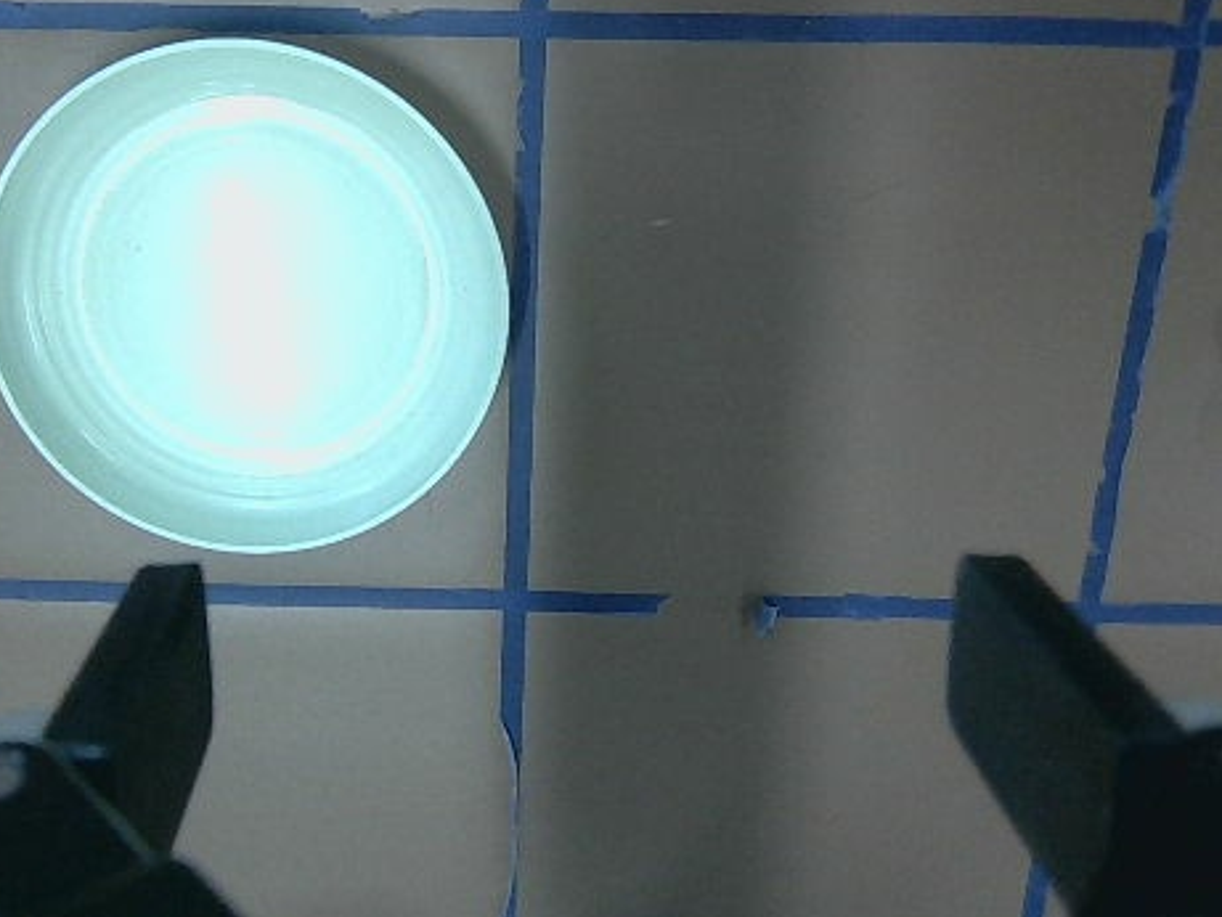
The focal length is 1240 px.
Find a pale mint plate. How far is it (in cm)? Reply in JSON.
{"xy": [245, 279], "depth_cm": 47.4}
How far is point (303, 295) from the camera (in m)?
0.475
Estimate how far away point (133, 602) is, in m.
0.132
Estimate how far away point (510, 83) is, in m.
0.458
